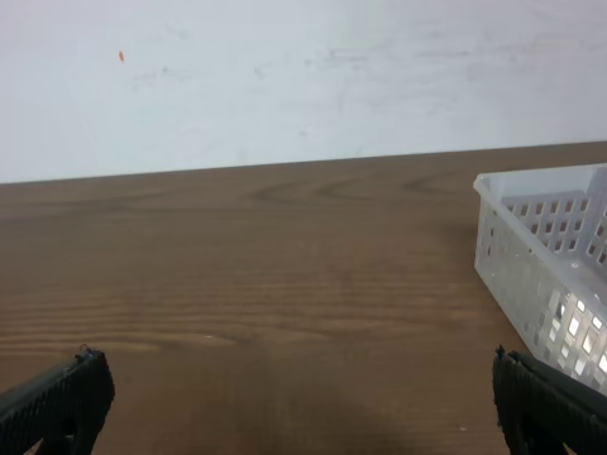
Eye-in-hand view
the white basket at <588, 254> distance along gripper axis = 25.6cm
